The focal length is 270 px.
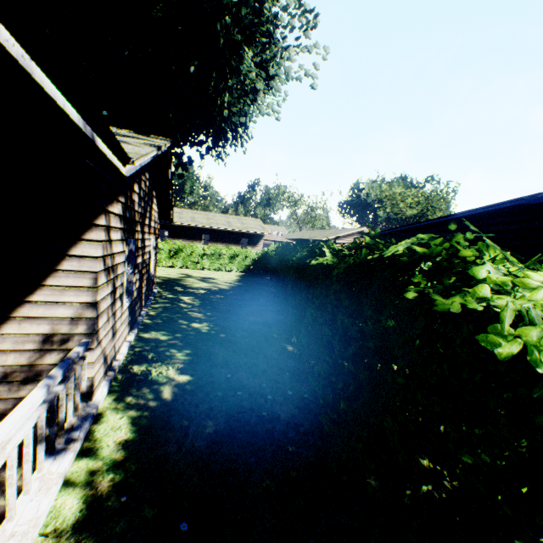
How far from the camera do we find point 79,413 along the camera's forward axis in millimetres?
3836

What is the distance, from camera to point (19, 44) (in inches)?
42.0

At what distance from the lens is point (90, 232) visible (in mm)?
3932

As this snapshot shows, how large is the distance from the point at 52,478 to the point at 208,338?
5.12m

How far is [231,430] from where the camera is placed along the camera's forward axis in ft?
13.6

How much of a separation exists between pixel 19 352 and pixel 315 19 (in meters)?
20.2

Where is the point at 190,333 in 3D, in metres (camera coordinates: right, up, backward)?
(-2.46, -1.86, -8.23)

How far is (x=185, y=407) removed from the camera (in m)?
4.59

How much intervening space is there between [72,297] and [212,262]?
21.1 metres

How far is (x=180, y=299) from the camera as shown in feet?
40.7

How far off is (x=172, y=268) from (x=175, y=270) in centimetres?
120

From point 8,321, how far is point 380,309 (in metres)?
4.87

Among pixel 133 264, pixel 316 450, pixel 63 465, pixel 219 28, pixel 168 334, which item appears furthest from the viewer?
pixel 219 28

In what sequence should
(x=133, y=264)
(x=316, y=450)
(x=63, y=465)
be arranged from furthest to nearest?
(x=133, y=264) → (x=316, y=450) → (x=63, y=465)

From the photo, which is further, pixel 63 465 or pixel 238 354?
pixel 238 354

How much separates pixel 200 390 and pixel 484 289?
16.8 feet

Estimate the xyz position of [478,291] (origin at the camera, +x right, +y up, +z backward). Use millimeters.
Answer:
(858, -82, -1123)

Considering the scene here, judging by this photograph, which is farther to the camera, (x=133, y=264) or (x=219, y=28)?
(x=219, y=28)

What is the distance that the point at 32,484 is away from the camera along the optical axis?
273 cm

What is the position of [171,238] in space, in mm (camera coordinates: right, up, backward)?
(-12301, 4030, -33500)

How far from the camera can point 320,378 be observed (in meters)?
4.01

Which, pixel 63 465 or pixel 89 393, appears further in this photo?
pixel 89 393

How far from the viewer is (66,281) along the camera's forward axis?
12.8 ft
